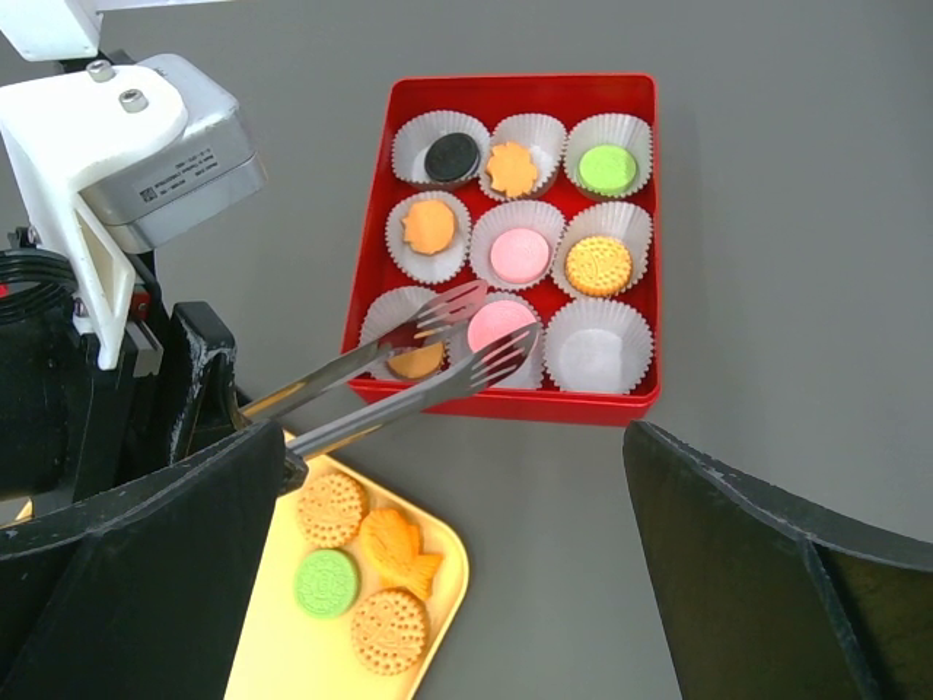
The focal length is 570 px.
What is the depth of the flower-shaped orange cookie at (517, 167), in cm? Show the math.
True size ≈ 3.6 cm
Edge pixels: (489, 174), (533, 164)
Size in the image = √((533 − 489)² + (174 − 164)²) = 45 px
Distance from the camera = focal length × true size / size in the image = 570 × 3.6 / 45 = 45.6 cm
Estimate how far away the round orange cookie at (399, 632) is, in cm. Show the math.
True size ≈ 4.8 cm
Edge pixels: (352, 632), (427, 632)
Size in the image = 427 − 352 = 75 px
Distance from the camera = focal length × true size / size in the image = 570 × 4.8 / 75 = 36.5 cm
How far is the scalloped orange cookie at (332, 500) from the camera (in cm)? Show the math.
True size ≈ 4.7 cm
Edge pixels: (332, 474), (332, 547)
Size in the image = 547 − 474 = 73 px
Distance from the camera = focal length × true size / size in the image = 570 × 4.7 / 73 = 36.7 cm
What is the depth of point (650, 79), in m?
0.411
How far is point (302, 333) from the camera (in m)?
0.445
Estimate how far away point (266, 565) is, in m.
0.387
